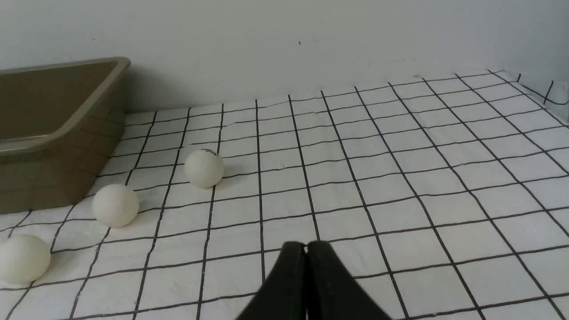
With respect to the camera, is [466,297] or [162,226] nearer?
[466,297]

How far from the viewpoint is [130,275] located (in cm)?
33.0

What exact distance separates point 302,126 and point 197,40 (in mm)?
187

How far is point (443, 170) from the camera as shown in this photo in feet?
1.315

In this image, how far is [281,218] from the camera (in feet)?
1.210

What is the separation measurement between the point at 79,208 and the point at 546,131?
498 millimetres

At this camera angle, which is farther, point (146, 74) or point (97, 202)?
point (146, 74)

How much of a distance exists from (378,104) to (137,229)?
1.096ft

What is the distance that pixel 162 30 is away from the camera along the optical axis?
53.1cm

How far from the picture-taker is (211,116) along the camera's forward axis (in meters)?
0.560

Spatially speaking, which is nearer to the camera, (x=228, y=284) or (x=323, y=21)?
(x=228, y=284)

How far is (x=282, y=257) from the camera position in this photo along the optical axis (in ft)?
0.338

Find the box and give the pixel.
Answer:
(58, 129)

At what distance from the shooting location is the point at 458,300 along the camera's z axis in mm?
278

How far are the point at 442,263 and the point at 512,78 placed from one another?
38.4cm

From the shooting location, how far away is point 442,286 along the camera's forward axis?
0.288 meters

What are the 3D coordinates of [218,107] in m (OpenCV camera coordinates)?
(-0.107, -0.087, 0.583)

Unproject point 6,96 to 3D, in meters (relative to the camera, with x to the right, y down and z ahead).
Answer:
(-0.379, -0.094, 0.534)
